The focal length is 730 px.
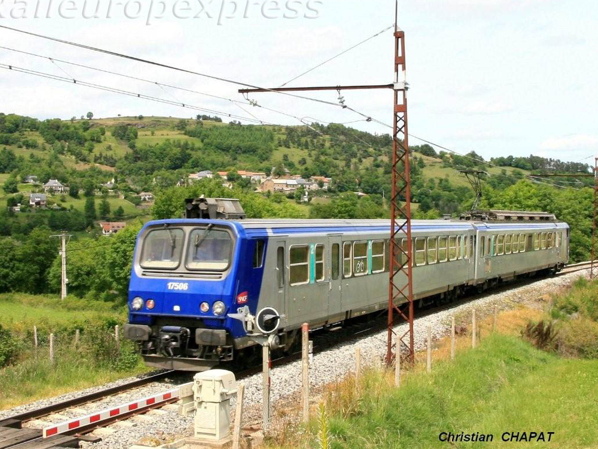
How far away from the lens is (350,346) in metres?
17.1

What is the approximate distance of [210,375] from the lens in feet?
30.3

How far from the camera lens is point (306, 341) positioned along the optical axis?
34.0ft

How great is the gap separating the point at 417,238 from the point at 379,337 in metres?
3.89

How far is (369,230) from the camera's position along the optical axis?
18526 mm

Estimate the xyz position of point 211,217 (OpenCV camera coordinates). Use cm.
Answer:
(-170, -13, 1423)

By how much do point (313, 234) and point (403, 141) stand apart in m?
2.89

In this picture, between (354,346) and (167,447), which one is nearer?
(167,447)

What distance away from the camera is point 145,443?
9402 millimetres

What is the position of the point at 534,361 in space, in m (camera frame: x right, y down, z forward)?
(5.95, 3.45, 18.40)

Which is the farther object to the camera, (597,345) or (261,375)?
(597,345)

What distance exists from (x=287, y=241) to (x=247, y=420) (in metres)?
4.79

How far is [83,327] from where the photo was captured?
28.6 meters

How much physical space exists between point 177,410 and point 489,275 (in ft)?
63.5

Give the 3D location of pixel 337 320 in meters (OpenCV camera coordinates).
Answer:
(0.90, 2.21, 16.99)

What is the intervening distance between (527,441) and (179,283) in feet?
21.2

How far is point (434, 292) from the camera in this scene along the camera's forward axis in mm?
23183

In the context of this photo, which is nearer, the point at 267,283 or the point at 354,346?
the point at 267,283

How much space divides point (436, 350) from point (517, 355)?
2.25m

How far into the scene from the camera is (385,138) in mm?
25517

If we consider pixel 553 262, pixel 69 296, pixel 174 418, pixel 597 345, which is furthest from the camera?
pixel 69 296

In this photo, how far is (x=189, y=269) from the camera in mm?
13448

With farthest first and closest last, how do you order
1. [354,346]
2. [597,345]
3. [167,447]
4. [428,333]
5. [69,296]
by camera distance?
1. [69,296]
2. [597,345]
3. [354,346]
4. [428,333]
5. [167,447]
